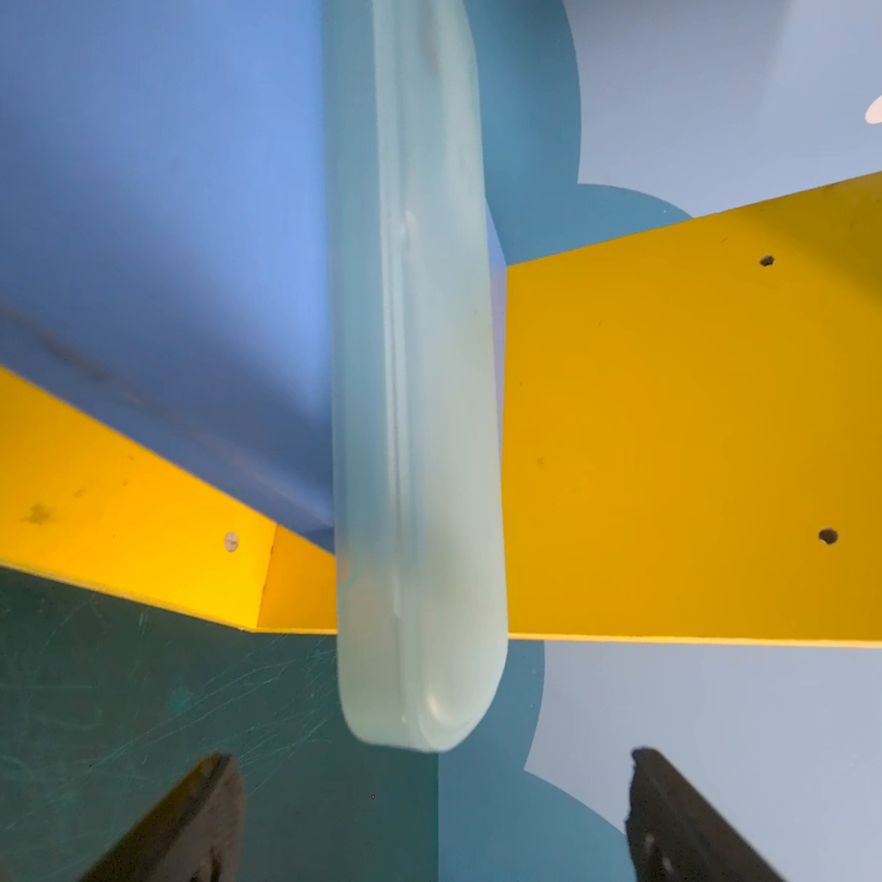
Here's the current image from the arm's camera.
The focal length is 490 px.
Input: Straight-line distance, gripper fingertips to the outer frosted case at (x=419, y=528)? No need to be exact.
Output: It measures 4 cm.
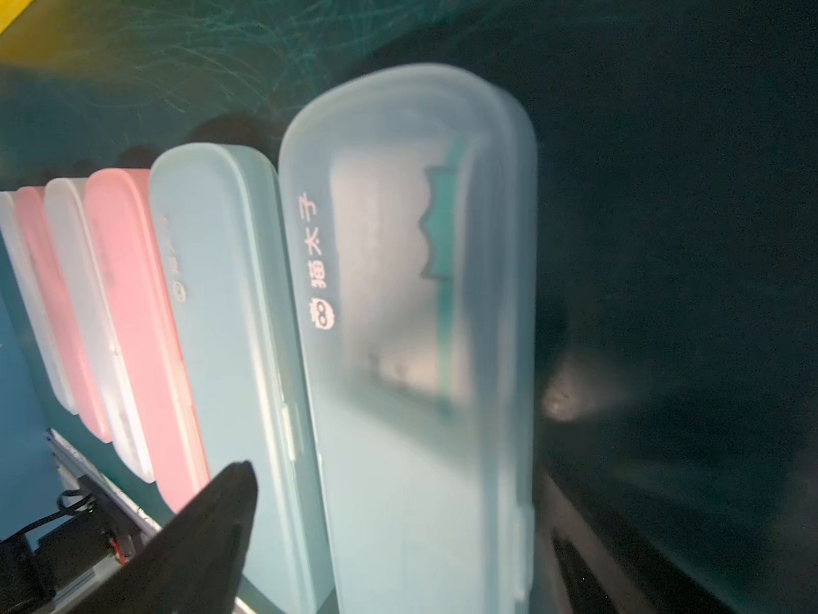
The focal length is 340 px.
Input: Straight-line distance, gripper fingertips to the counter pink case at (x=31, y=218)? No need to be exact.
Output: It measures 36 cm.
